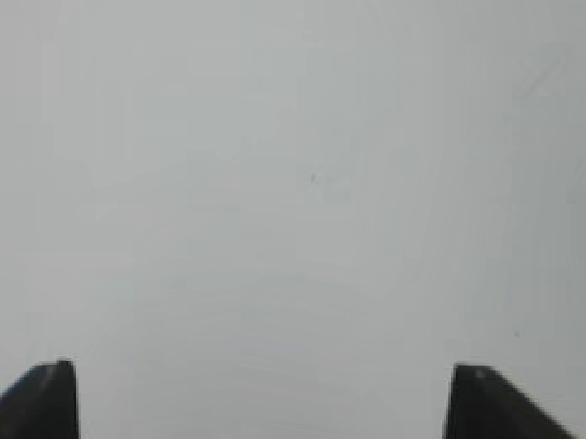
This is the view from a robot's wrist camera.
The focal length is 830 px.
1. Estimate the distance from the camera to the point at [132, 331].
Estimated at 40.5 cm.
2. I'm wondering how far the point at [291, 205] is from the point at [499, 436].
Around 36.4 cm, point to point.
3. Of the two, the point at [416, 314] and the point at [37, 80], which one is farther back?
I'd go with the point at [37, 80].
